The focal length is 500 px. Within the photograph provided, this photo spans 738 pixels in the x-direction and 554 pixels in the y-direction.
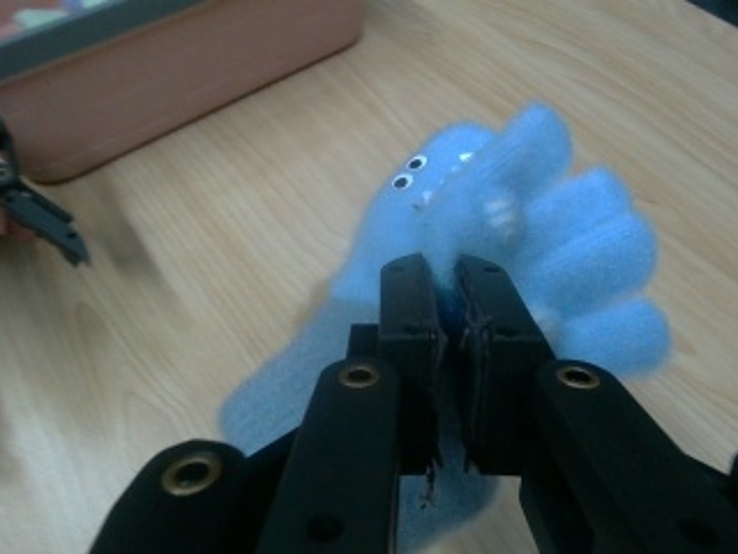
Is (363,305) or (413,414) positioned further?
(363,305)

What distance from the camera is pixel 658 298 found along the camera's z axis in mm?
251

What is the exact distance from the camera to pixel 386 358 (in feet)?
0.247

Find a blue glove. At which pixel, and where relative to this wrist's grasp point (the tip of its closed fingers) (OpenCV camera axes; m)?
[529, 227], offset (0.024, -0.018, 0.002)

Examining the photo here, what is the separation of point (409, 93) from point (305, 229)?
0.127m

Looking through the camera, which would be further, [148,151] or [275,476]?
[148,151]

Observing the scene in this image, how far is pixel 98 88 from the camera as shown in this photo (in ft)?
0.884

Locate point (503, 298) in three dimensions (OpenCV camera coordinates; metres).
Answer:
(0.023, 0.004, 0.085)

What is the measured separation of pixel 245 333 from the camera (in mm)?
249

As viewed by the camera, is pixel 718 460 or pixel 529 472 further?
pixel 718 460

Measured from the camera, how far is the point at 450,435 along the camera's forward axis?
0.301ft

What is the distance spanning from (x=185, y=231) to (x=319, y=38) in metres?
0.160

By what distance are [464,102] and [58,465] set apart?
299 millimetres

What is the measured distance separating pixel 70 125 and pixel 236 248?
4.39 inches

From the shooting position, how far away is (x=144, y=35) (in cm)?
26.2

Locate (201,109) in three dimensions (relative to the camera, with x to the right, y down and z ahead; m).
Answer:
(-0.105, -0.106, 0.321)

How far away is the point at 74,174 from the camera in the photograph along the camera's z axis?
0.986 feet

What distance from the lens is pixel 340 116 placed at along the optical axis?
325 mm
